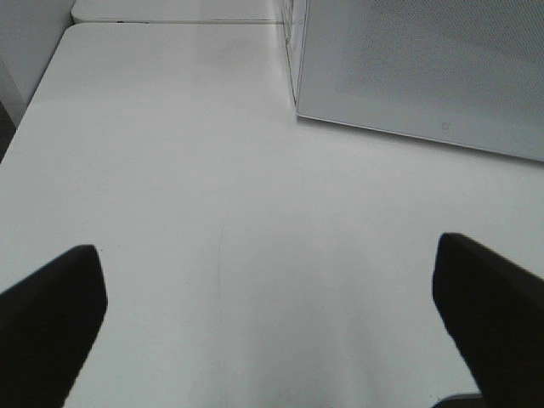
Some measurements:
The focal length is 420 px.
The image puts the microwave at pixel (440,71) at a depth of 47 centimetres.
Aligning the claw with the microwave in the gripper's own frame takes 19 centimetres to the right and 2 centimetres up.
